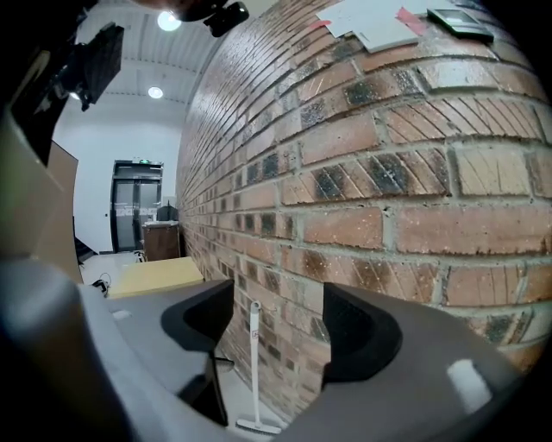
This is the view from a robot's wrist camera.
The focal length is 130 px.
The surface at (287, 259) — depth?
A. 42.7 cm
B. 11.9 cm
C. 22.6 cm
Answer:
C. 22.6 cm
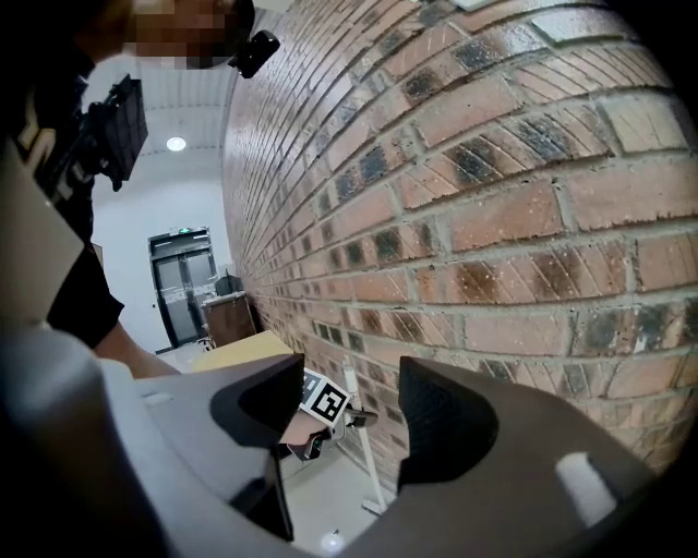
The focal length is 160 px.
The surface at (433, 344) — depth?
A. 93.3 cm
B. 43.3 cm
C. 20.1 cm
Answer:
C. 20.1 cm
